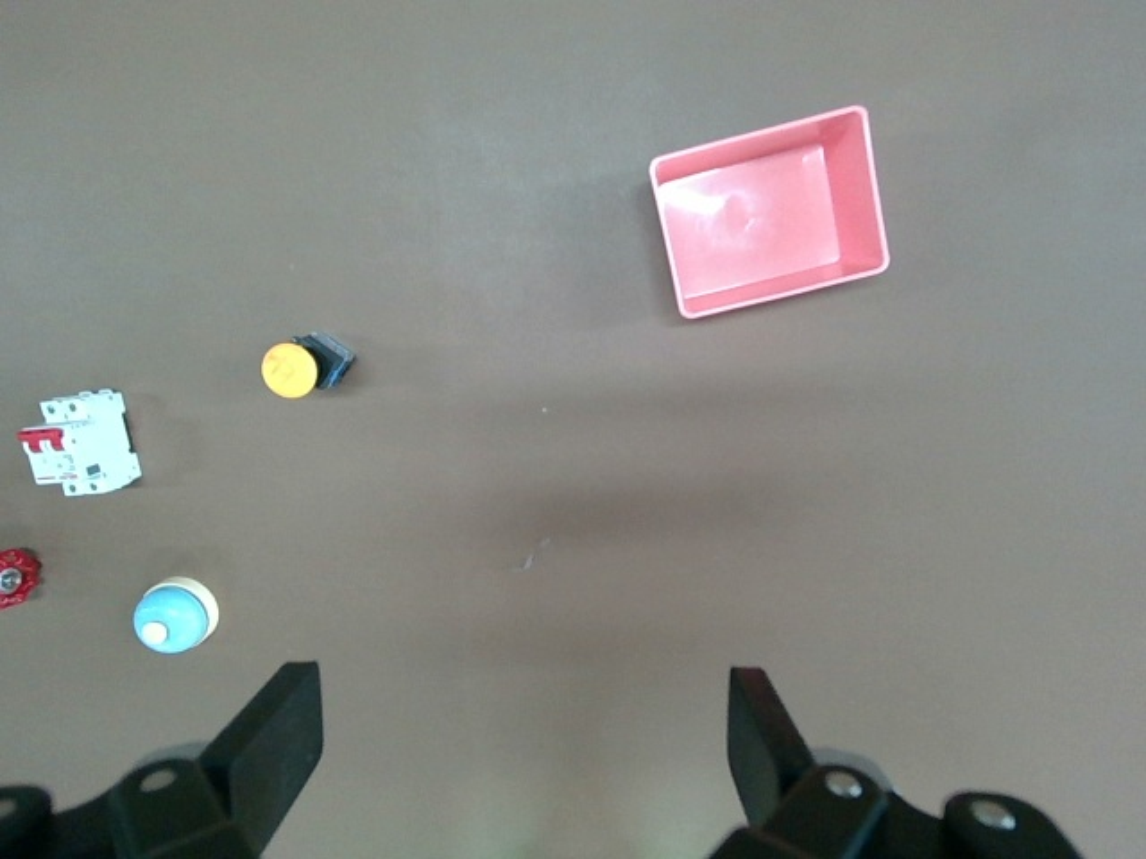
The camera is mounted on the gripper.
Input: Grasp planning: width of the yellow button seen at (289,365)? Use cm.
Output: 3.9 centimetres.
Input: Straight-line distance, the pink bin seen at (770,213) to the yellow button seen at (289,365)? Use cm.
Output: 36.7 centimetres.
